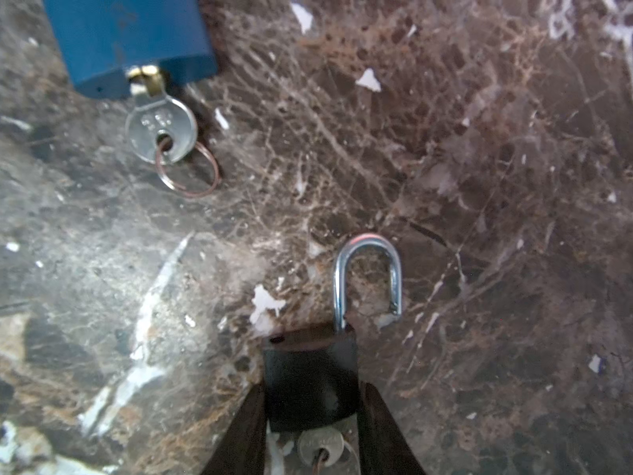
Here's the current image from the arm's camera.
Input: Is the blue lock near [126, 40] set back farther from the camera than the shackle near [368, 271]?
Output: No.
Input: Need depth of the black lock near [309, 370] from the camera. Measure in metres. Roughly is fine.
Output: Maybe 0.08 m.
Input: Which of the two, the point at [460, 399] or the point at [162, 308], is further from the camera?
Output: The farther one is the point at [460, 399].
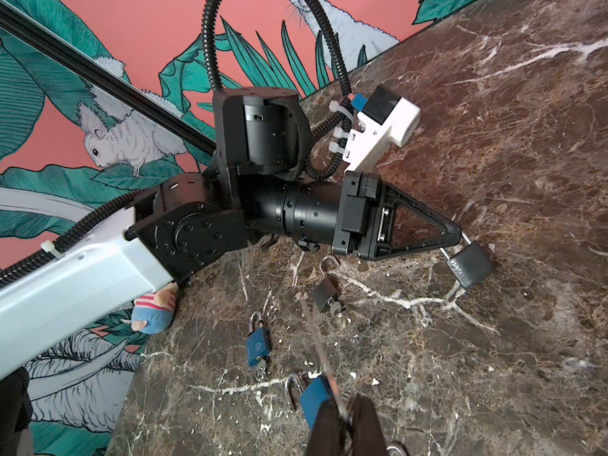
Input: Is the dark padlock near [471, 263] set back farther from the camera than the key near [336, 308]?
Output: No.
Input: Need depth of the bench near [604, 185] from the camera. Measure in metres. Roughly is fine.
Output: Maybe 0.22 m.
Input: Which of the two, the point at [499, 323] or the point at [26, 83], is further from the camera?
Output: The farther one is the point at [26, 83].
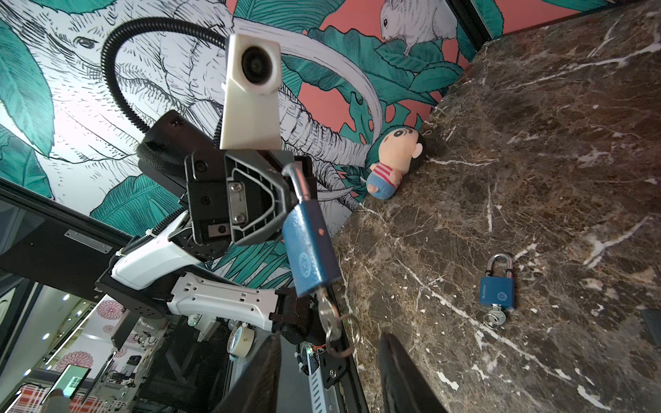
Input: Is the silver shackle near [298, 182] set back farther from the camera than the point at [590, 46]?
Output: No.
Input: Need depth of the blue padlock near [311, 250] from the camera. Measure in metres. Roughly is fine.
Output: Maybe 0.10 m.
Input: Which of the two, the point at [282, 193] or the point at [551, 163], is further from the camera?
Output: The farther one is the point at [551, 163].
